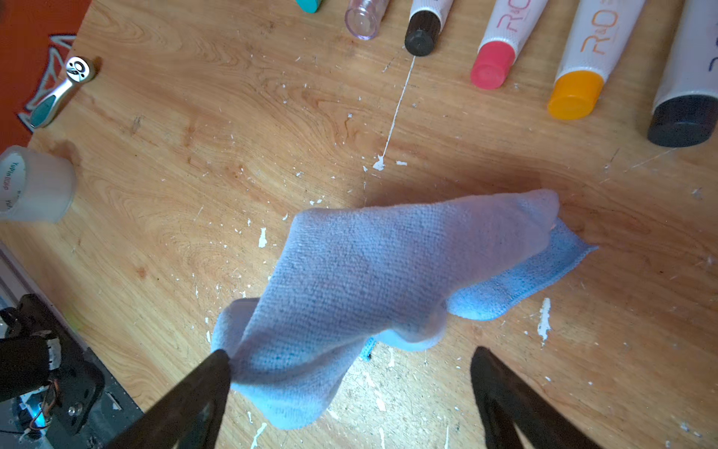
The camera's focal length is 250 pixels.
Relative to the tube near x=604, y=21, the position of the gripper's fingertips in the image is lower.
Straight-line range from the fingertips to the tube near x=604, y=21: 27.5 centimetres.
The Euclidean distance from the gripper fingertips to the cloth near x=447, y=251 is 6.5 centimetres.
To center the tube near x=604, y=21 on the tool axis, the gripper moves 18.3 centimetres to the right and 12.6 centimetres up.
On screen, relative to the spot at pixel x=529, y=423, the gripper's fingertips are higher.
